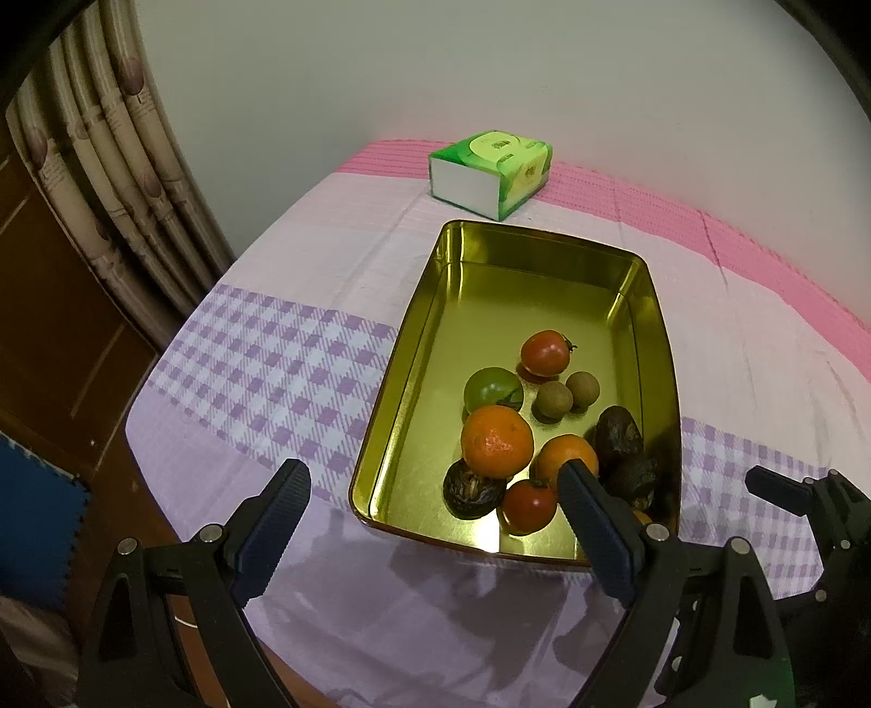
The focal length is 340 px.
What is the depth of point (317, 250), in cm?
33.0
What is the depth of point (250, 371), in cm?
25.3
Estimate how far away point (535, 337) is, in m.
0.224
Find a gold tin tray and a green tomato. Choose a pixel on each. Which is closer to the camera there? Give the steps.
Gold tin tray: pixel (494, 284), depth ≈ 28.4 cm
Green tomato: pixel (488, 386), depth ≈ 19.8 cm
Comparison: 19.8 < 28.4
Closer to the camera: green tomato
